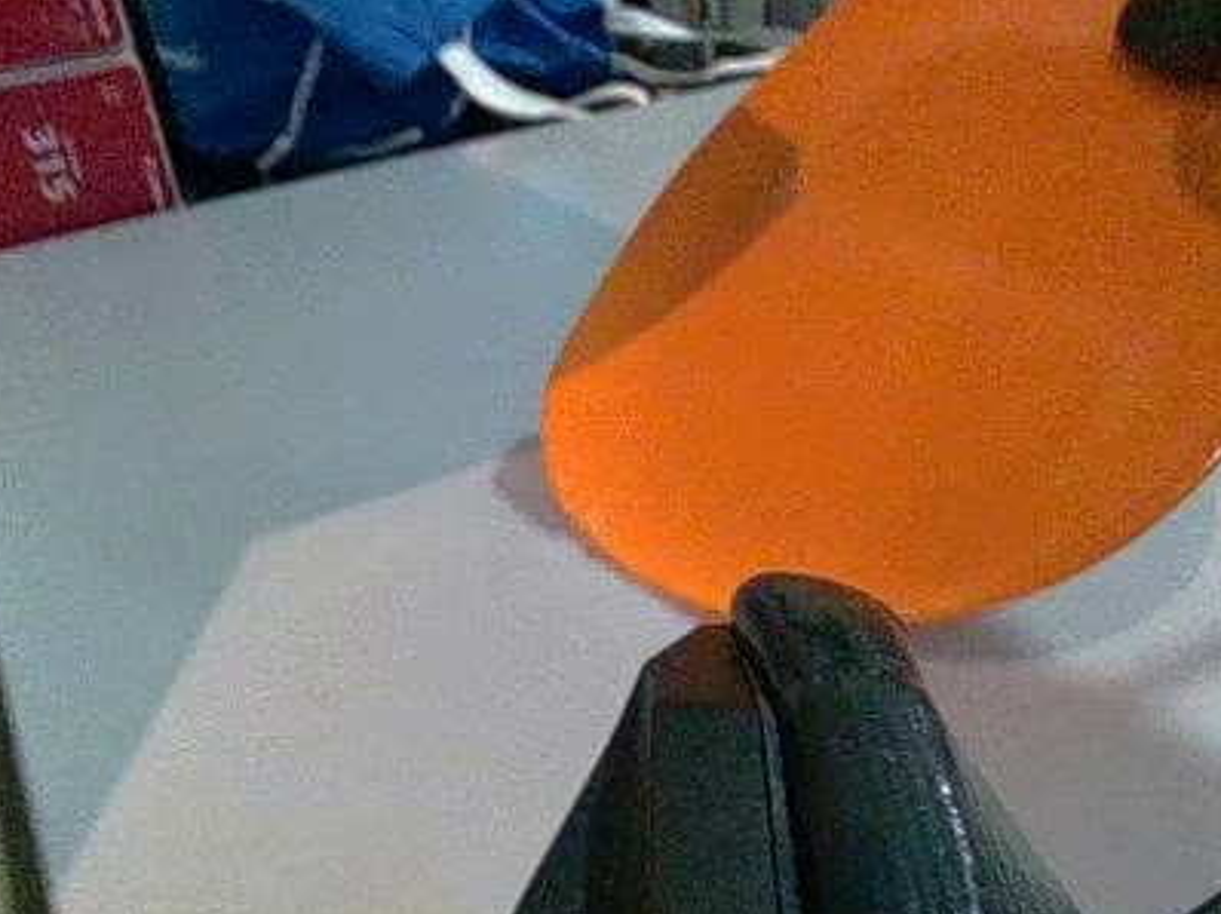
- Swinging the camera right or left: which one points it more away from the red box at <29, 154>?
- right
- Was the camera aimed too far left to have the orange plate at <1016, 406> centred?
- yes
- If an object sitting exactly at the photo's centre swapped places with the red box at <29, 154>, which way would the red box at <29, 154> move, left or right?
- right
